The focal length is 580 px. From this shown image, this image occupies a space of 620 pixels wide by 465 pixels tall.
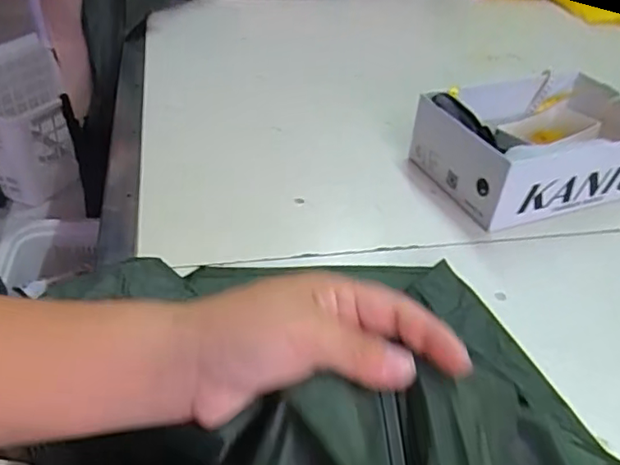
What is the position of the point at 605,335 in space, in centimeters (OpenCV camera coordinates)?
(38.9, 13.6, 76.5)

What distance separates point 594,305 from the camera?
0.799 metres

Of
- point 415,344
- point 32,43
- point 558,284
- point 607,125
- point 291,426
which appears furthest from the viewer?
point 32,43

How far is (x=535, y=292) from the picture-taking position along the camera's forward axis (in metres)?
0.799

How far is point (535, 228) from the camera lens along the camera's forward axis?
920mm

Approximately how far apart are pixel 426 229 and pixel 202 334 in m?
0.836

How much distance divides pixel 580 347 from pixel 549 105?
2.051 feet

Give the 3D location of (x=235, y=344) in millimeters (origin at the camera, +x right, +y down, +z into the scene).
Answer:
(-34, 51, 262)

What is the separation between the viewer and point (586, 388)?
2.333 feet

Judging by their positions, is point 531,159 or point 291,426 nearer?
point 291,426

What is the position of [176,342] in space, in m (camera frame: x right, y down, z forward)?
(-0.062, 0.051, 0.268)

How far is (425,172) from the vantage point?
105.9cm

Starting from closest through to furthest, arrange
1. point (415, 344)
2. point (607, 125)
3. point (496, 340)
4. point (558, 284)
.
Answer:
point (415, 344) < point (496, 340) < point (558, 284) < point (607, 125)

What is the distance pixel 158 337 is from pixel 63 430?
2.82 inches

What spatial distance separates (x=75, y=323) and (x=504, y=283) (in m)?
0.643

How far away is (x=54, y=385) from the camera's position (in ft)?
0.888

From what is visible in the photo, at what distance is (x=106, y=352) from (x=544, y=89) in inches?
44.25

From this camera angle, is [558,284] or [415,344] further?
[558,284]

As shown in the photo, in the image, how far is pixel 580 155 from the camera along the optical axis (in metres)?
0.907

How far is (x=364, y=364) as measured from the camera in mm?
270

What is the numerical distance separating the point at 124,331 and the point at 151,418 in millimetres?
45

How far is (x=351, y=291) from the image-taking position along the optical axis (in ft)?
0.944

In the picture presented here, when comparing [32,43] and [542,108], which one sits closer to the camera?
[542,108]
